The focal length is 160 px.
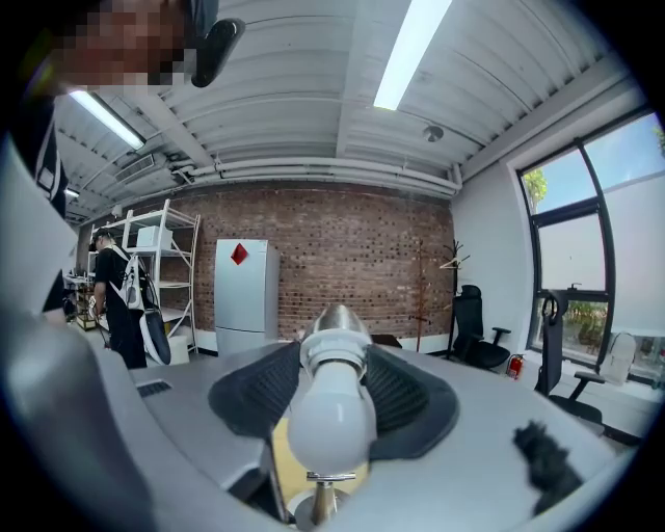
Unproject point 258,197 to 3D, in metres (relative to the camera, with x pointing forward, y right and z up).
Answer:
(1.998, -1.094, 0.974)

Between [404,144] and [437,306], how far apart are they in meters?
2.360

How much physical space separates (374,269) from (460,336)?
1334mm

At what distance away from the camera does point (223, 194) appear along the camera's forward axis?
1.958 metres

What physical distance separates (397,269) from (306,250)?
4.159 ft

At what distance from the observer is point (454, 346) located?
1446mm

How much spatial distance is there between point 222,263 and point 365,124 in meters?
2.150

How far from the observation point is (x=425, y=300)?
6.870ft

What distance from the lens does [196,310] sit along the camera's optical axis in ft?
6.015

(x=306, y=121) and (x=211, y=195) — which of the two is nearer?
(x=306, y=121)

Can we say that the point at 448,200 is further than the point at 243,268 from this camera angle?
Yes

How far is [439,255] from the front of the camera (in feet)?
7.059

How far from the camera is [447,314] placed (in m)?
2.121

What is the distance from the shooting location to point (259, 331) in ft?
4.288

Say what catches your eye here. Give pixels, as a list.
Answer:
- white bulb (330,410)

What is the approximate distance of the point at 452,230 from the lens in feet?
7.250

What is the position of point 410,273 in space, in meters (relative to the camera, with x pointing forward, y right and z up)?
(2.093, 1.079, -0.109)
